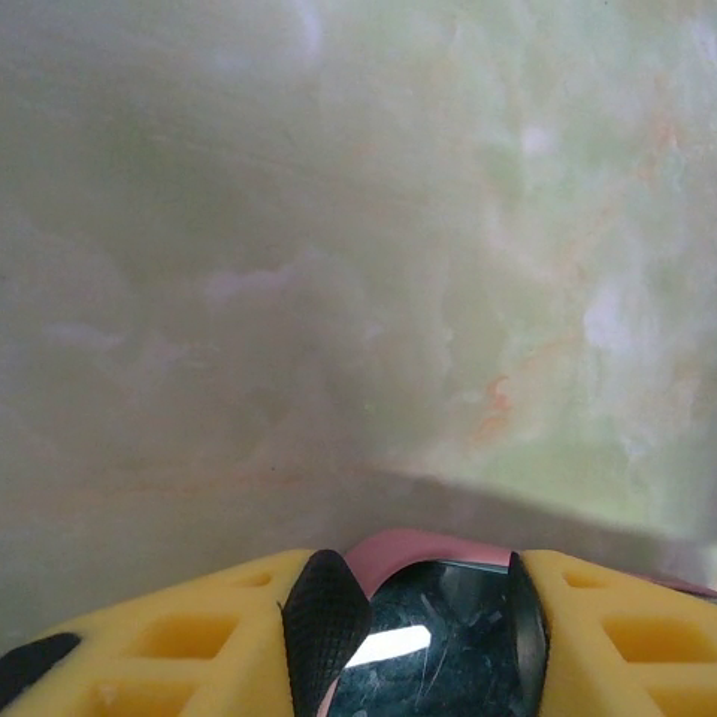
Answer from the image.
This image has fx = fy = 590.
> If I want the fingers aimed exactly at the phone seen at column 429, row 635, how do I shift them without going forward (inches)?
right 0.1 / down 0.7
